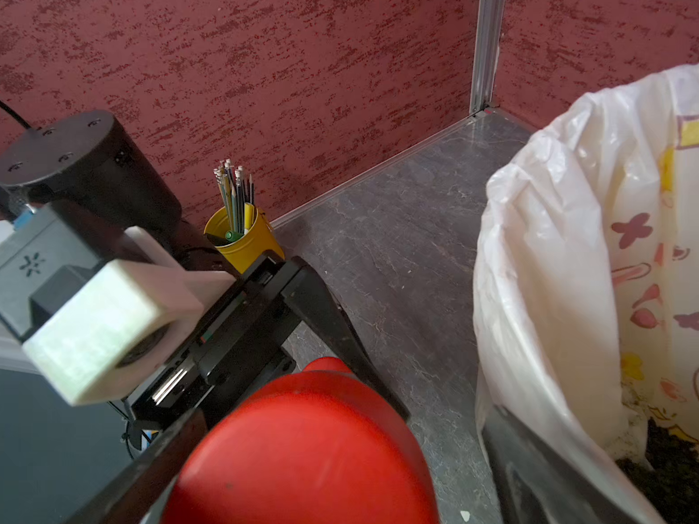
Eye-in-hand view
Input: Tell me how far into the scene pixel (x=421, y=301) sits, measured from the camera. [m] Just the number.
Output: 0.460
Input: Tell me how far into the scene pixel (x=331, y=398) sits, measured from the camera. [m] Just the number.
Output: 0.072
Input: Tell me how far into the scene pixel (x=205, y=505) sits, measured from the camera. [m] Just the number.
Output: 0.065
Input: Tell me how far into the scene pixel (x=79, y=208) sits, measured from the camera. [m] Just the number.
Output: 0.085
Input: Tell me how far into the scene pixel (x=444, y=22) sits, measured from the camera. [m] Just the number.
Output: 0.576
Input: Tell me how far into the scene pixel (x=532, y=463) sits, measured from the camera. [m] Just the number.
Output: 0.075
